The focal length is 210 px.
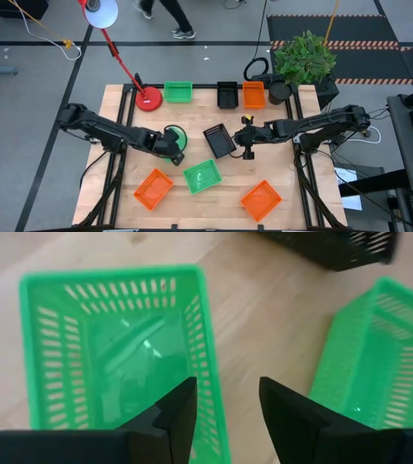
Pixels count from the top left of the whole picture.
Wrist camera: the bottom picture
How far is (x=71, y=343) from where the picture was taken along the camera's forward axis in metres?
0.163

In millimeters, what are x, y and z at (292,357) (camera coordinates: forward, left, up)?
(226, -91, -8)

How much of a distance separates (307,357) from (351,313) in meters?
0.060

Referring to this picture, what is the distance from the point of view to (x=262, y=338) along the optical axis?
0.219 meters

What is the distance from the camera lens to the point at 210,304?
0.210m

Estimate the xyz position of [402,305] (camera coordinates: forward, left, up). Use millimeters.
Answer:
(197, -185, 43)

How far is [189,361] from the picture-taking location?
0.649 ft

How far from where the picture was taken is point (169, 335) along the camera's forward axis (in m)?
0.197

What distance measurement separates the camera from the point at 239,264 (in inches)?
8.64

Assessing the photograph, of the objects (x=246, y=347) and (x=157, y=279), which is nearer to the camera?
(x=157, y=279)

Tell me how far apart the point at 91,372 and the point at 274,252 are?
0.221m

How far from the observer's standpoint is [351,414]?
23.1cm

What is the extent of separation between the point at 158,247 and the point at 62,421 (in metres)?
0.169

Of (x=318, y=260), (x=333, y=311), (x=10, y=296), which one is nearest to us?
(x=10, y=296)

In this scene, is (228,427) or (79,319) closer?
(79,319)

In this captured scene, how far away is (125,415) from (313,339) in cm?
20.9

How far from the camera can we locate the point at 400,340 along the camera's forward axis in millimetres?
229
